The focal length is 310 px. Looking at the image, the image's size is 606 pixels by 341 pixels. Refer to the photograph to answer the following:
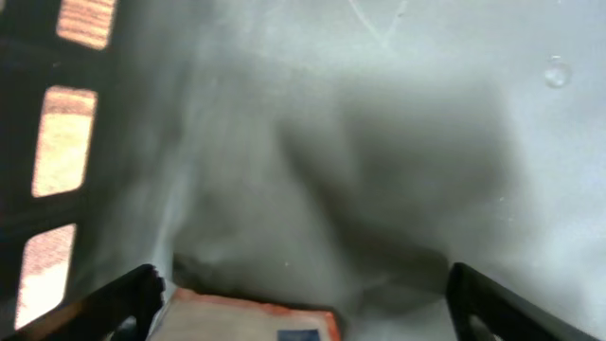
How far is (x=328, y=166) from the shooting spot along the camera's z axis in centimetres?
9.6

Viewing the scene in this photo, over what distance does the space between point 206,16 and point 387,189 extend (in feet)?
0.244

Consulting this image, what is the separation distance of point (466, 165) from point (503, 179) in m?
0.012

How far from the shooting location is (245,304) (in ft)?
0.337

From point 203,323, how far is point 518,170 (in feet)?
0.350

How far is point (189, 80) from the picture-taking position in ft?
0.299

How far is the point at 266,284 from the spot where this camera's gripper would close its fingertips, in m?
0.016

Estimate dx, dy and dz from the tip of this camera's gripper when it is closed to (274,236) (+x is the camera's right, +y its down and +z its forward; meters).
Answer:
(-0.009, -0.012, 0.006)

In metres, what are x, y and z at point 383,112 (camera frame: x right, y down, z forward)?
(0.024, -0.018, 0.092)

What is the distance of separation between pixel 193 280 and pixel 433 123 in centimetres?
9.4

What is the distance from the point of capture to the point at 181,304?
9.9 centimetres

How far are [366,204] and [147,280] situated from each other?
0.070 metres

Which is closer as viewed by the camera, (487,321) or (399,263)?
(487,321)

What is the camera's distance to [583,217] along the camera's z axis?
0.093 m

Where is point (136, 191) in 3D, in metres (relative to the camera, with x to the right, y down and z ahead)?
(-0.053, 0.007, 0.097)

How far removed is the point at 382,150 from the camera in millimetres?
94

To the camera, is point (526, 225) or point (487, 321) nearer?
point (487, 321)

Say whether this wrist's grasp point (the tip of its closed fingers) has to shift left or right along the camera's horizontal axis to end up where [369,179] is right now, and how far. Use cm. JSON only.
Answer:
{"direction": "right", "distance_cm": 2.2}

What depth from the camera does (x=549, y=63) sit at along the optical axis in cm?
8.7

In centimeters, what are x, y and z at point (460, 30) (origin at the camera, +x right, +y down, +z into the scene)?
(4.5, -4.0, 8.7)

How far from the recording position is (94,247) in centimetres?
9.4

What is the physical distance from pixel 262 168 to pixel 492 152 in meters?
0.070

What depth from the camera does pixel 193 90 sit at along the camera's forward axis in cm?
9.2
